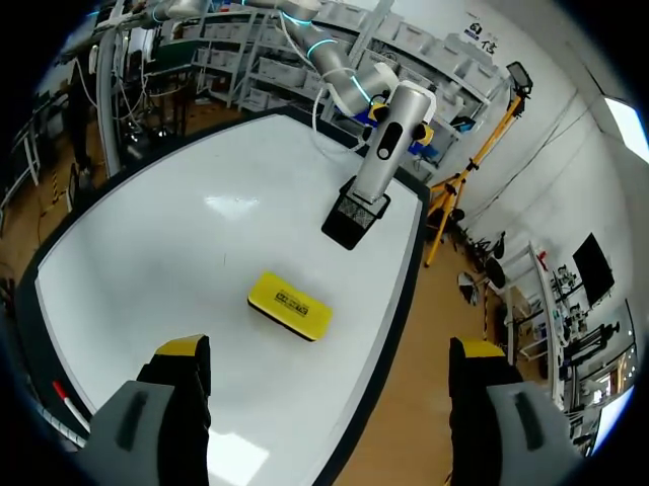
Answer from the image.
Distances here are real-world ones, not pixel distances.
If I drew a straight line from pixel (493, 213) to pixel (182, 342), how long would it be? 111.8 inches
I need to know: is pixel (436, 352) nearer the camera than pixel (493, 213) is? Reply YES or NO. YES
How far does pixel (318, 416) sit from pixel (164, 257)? 12.3 inches
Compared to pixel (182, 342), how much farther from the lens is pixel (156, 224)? 7.8 inches
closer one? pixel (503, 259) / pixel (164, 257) pixel (164, 257)
